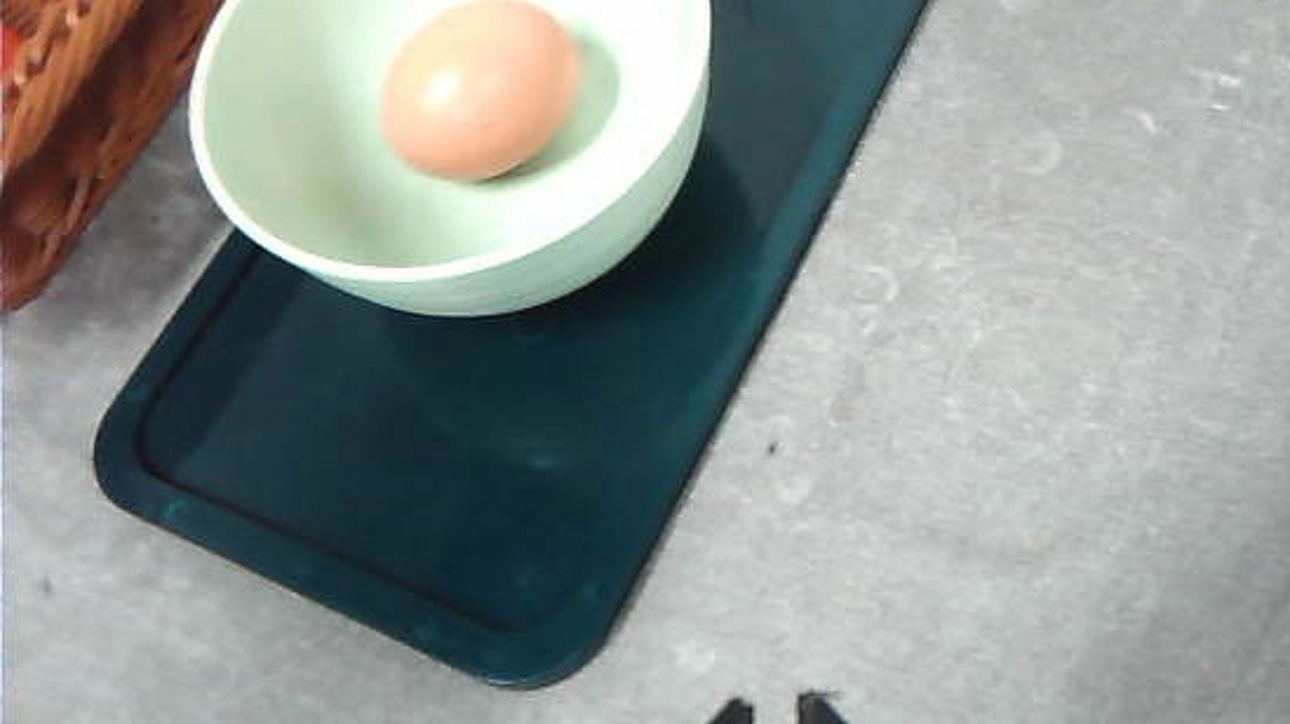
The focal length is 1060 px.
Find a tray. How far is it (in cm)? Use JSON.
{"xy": [457, 480], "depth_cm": 29.1}
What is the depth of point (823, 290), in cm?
30.3
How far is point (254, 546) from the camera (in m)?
0.288
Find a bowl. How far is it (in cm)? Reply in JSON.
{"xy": [299, 168], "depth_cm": 28.4}
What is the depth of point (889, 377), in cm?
29.1
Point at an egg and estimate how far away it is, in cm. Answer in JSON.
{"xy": [482, 85], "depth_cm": 28.5}
